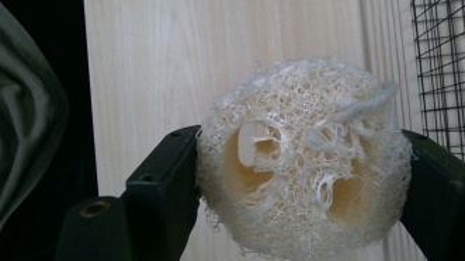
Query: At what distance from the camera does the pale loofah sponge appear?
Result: 0.070 metres
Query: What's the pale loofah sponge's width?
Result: 0.054 metres
